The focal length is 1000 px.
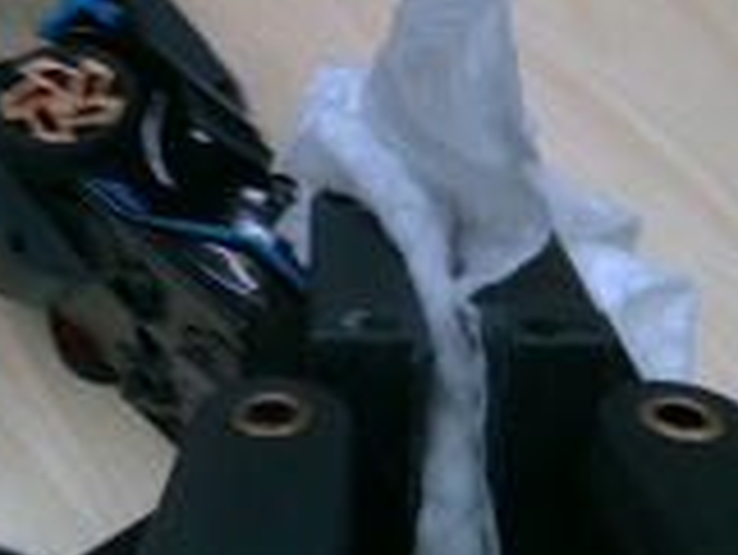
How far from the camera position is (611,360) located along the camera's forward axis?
78 mm

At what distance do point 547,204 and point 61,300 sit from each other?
0.09 m

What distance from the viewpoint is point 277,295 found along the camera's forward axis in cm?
11.3

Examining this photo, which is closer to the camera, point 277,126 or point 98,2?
point 98,2

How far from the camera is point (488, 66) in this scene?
0.299ft

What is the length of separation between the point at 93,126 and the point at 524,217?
0.238 ft

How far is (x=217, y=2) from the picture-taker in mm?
244

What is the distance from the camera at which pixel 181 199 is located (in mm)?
138

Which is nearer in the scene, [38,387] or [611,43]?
[38,387]

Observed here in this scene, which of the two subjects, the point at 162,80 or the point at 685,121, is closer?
the point at 162,80

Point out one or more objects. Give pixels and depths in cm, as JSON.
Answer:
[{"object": "white wipe", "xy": [469, 139], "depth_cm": 9.2}]

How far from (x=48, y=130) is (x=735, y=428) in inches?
4.07

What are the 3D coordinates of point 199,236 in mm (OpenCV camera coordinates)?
(-23, -6, 132)

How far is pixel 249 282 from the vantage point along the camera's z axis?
11.7cm

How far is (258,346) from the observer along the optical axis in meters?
0.09

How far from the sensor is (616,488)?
68mm

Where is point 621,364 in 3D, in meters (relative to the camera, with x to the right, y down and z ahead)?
(0.019, 0.006, 0.078)
